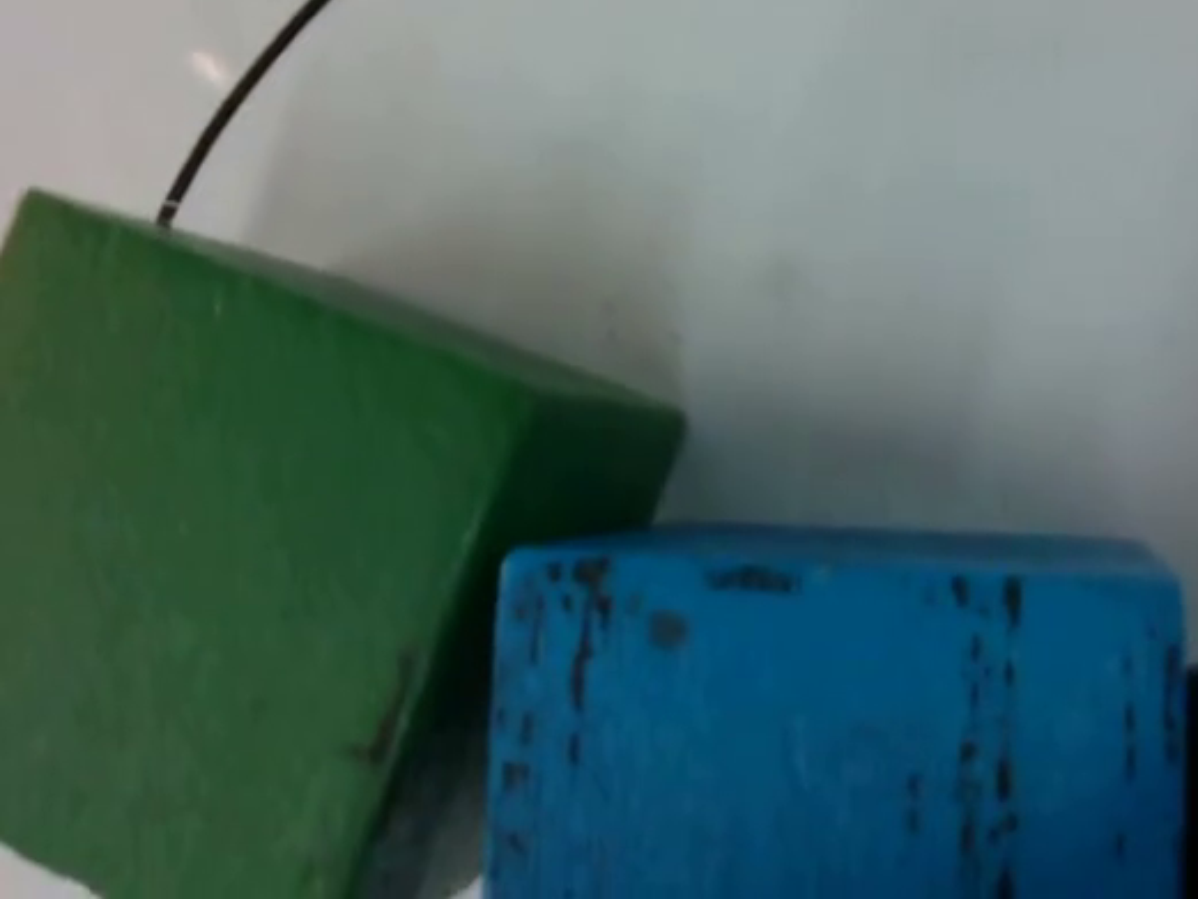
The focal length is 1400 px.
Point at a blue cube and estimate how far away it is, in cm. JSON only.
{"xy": [840, 716], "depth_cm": 10.1}
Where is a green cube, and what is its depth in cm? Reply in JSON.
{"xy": [254, 532], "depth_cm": 11.4}
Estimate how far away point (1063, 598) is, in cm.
9.9
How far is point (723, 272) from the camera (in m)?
0.16
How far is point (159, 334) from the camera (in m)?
0.12
